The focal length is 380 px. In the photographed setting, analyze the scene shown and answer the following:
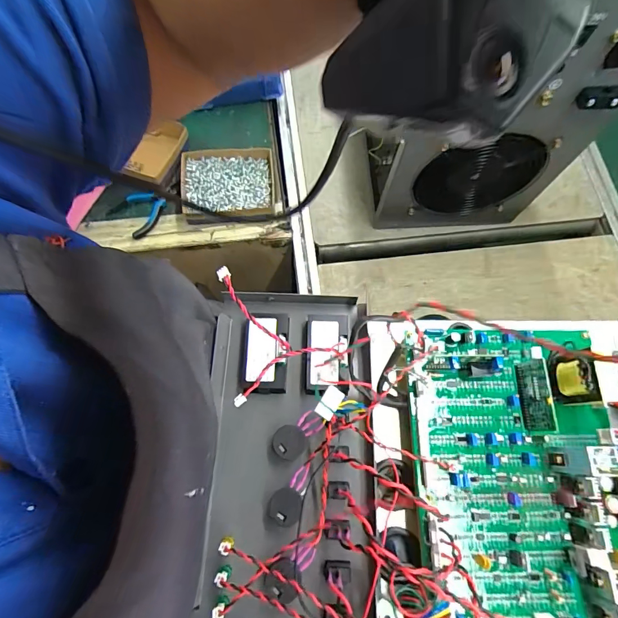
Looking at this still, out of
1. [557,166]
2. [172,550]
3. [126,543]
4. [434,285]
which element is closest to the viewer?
[126,543]

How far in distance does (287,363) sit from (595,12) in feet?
1.488

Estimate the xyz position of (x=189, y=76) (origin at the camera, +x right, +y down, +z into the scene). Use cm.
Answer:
(-6.1, -11.9, 19.5)

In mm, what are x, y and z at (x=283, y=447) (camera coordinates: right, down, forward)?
(-22, 118, 326)

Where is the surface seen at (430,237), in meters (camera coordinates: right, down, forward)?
(0.247, -0.146, 0.777)

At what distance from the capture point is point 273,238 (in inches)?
29.92

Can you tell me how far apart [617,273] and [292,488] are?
2.509ft

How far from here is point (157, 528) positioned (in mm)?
172

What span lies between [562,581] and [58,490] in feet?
1.185

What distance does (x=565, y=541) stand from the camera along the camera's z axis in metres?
0.307

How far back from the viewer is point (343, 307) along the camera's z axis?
39.3 cm

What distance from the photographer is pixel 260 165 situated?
0.762 m

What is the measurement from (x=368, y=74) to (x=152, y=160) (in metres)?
0.773

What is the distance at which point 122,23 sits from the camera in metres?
0.161

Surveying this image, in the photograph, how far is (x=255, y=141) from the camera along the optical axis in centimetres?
80.4

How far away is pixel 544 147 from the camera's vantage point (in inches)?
22.06

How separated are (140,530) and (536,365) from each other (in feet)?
1.052

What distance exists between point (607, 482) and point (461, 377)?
0.436 feet

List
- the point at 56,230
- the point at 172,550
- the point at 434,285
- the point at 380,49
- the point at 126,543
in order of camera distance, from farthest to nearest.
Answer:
the point at 434,285
the point at 56,230
the point at 172,550
the point at 126,543
the point at 380,49

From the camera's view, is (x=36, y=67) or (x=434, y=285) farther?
(x=434, y=285)

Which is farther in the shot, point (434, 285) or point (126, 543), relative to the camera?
point (434, 285)

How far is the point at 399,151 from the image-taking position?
0.506 meters

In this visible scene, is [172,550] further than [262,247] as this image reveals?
No
